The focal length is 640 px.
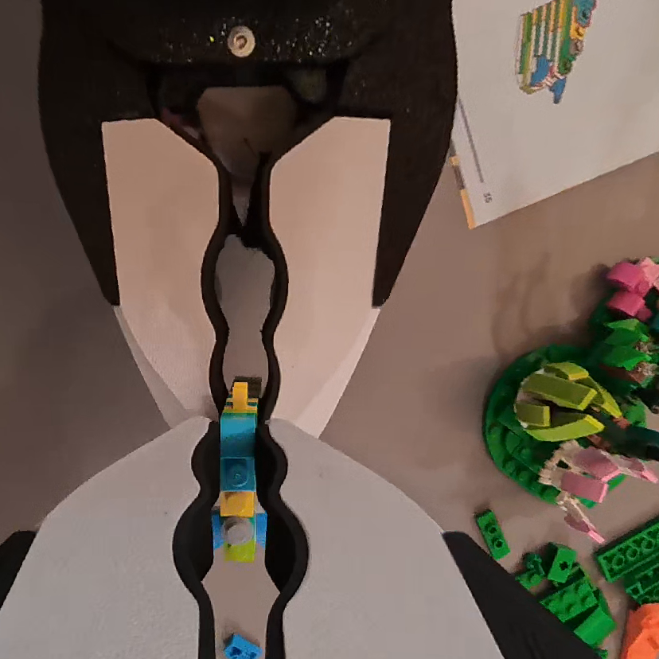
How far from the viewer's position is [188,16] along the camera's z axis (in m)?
0.15

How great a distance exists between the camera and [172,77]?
0.505 feet

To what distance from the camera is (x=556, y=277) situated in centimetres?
29.7

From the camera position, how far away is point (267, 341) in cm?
15.8

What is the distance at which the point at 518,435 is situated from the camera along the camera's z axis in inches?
11.42

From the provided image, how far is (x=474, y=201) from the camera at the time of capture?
286mm

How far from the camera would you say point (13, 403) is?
0.24m

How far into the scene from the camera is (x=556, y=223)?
0.30 metres

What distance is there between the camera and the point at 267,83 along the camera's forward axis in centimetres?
16.5
